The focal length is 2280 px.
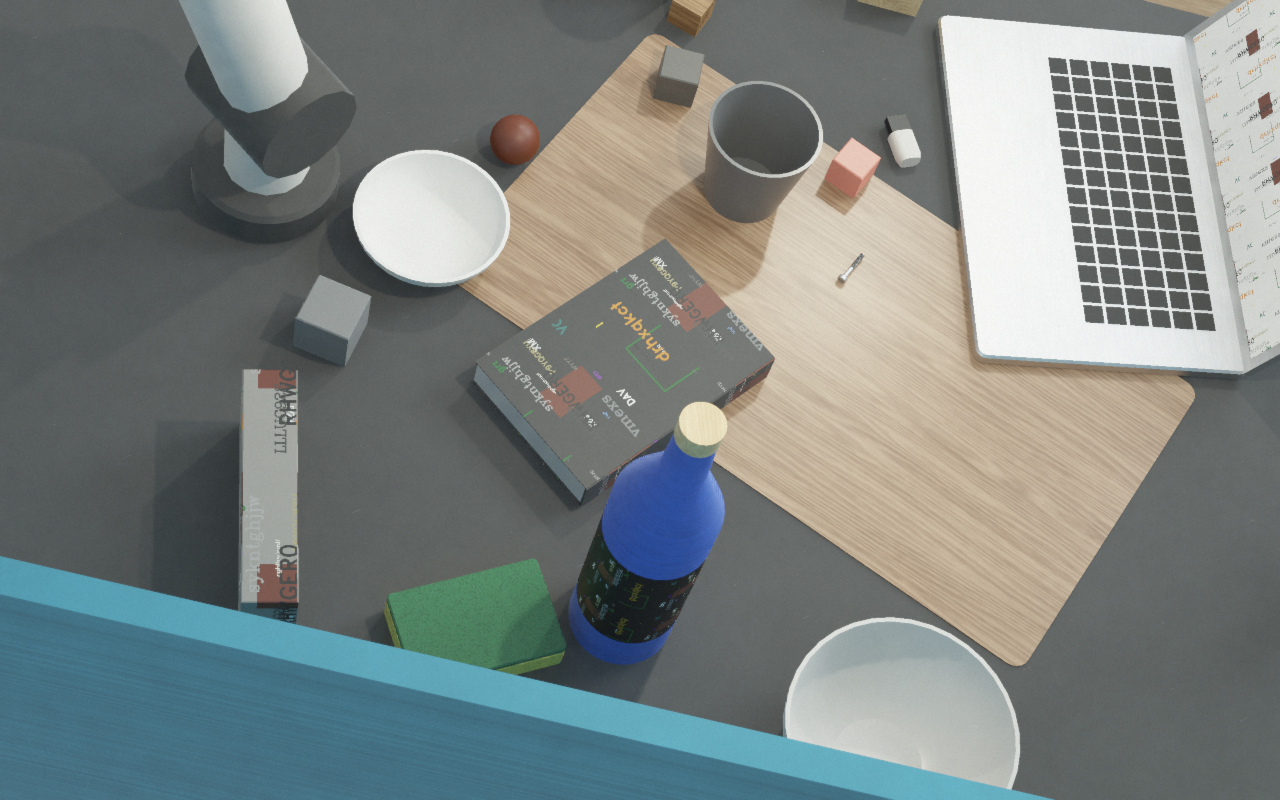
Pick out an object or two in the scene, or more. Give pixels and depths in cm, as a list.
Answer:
- book [620,369]: 171.4 cm
- sponge [481,619]: 160.1 cm

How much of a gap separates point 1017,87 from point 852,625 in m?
0.566

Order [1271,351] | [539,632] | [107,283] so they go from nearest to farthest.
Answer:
[539,632], [107,283], [1271,351]

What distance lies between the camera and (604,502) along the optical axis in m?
1.694

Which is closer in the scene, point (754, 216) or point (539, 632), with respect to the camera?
point (539, 632)

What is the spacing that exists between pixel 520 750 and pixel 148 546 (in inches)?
19.76

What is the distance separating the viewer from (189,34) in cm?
182.7

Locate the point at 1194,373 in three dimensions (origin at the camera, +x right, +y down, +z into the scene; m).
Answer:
(0.446, -0.021, 1.834)

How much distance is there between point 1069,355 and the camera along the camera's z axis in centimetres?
181.5

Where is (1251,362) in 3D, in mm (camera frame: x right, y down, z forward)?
(492, -30, 1833)

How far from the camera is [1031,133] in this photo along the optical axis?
191.5 cm

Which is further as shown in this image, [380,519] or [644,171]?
[644,171]

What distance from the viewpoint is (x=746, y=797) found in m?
1.211

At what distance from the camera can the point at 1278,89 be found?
188.4cm

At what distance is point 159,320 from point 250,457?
0.188 meters

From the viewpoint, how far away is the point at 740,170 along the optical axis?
1754 millimetres

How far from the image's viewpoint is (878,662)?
164.0 cm

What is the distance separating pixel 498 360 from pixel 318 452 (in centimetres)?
14.9
